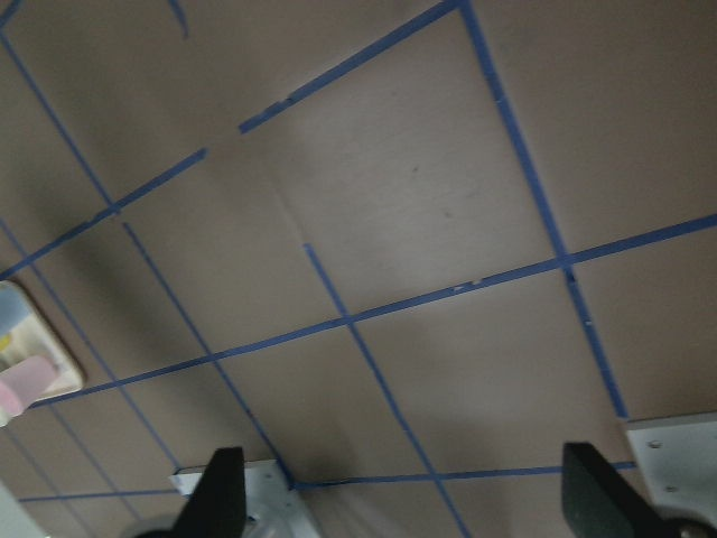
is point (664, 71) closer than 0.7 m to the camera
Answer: Yes.
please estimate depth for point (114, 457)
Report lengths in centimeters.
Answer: Depth: 98.5 cm.
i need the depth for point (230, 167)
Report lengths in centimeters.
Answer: Around 55.6 cm.
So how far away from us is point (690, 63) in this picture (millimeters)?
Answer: About 361 mm from the camera.
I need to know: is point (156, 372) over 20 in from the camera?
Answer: Yes.
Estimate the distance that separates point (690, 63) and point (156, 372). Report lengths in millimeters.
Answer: I'd say 767 mm.
